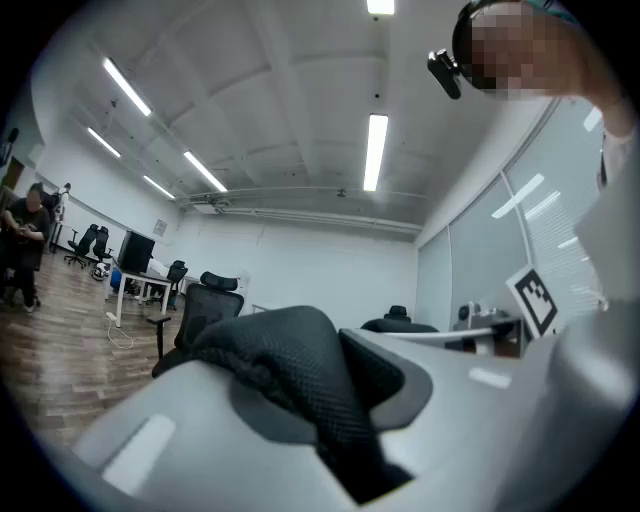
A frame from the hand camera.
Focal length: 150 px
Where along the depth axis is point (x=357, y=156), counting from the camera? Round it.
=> I'd estimate 2.66m.
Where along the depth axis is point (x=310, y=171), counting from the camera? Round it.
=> I'd estimate 3.20m.
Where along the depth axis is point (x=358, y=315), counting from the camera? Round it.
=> I'd estimate 2.89m.
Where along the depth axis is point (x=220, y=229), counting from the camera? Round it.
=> I'd estimate 4.22m.
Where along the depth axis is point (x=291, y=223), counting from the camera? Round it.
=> I'd estimate 3.89m.
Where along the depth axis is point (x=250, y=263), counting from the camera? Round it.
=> I'd estimate 3.65m.
